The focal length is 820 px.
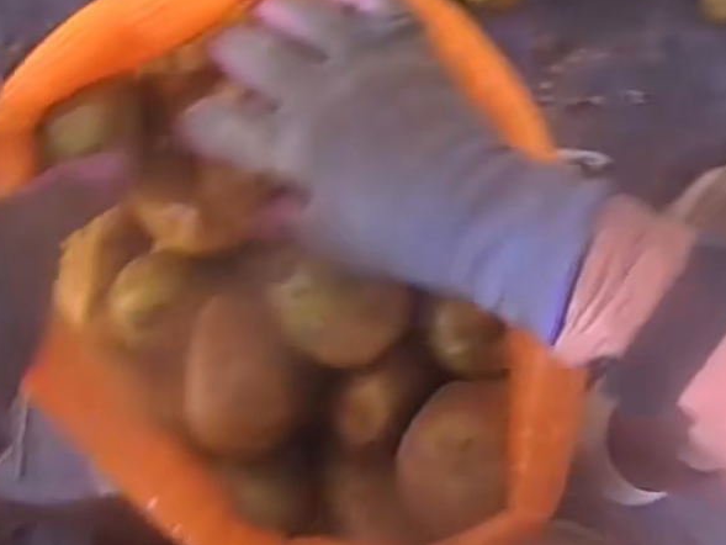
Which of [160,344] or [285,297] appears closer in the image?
[285,297]

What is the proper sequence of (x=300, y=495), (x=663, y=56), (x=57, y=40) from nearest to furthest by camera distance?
(x=57, y=40) → (x=300, y=495) → (x=663, y=56)

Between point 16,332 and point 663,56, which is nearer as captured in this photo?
point 16,332

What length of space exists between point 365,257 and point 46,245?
0.124 m

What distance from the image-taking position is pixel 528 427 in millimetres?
395

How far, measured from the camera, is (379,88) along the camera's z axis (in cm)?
29.9

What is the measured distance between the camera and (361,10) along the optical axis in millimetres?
319

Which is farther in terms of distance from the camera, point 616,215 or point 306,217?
point 306,217

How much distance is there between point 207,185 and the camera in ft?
1.310

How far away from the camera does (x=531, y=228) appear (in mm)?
288

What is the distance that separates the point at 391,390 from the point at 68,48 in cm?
23.7

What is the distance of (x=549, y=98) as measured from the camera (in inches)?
25.76

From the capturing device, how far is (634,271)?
0.279 meters

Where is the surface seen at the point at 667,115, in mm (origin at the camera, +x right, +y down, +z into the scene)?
(237, -124, 654)

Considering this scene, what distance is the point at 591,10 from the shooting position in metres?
0.661

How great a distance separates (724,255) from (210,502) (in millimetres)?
238

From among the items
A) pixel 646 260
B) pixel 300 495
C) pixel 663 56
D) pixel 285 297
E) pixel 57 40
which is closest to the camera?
pixel 646 260

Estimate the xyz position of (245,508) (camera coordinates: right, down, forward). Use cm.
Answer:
(-5.9, 11.8, 41.5)

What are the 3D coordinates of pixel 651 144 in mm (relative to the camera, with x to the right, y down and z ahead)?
(225, -101, 657)

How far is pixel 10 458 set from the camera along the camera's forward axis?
2.183 ft

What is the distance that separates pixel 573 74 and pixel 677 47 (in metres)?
0.080

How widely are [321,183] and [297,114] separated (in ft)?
0.089

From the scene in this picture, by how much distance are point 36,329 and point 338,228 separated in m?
0.123
